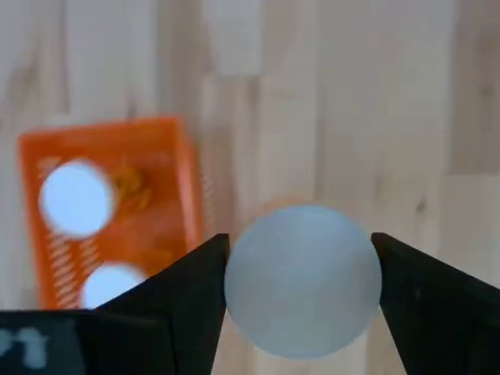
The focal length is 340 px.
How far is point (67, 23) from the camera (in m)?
0.265
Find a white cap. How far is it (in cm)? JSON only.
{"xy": [304, 271], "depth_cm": 9.4}
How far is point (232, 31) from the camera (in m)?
0.251
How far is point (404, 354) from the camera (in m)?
0.085
